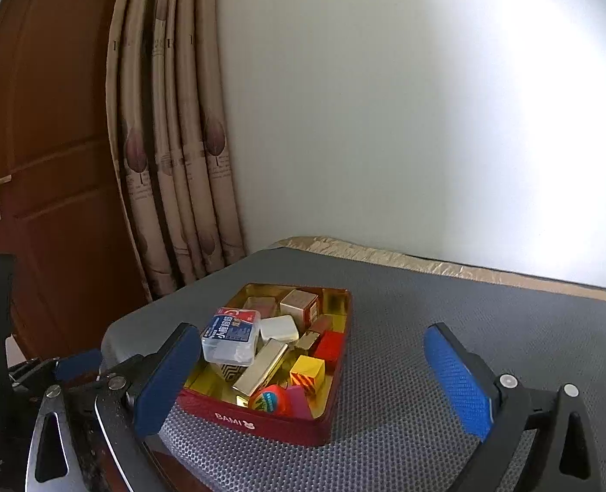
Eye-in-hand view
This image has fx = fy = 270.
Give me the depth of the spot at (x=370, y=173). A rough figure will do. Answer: 596 mm.
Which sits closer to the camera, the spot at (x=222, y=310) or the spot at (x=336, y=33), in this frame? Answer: The spot at (x=222, y=310).
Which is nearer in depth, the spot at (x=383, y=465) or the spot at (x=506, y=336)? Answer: The spot at (x=383, y=465).
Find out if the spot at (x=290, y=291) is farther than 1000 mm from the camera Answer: No.
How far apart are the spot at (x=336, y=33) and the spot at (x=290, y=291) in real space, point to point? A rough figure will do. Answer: 625 mm.
